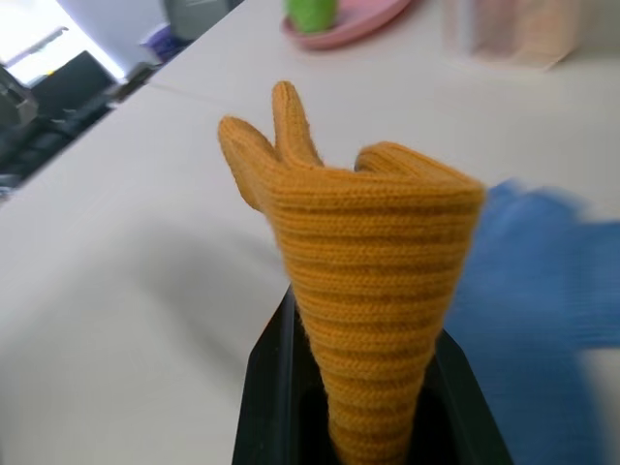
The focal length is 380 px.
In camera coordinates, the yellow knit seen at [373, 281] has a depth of 5.1cm.
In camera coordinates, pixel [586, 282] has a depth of 20.3cm.
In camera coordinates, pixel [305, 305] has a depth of 5.6cm.
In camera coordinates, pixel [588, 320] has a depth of 19.3cm.
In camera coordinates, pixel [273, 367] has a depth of 6.3cm.
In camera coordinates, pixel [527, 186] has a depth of 25.8cm.
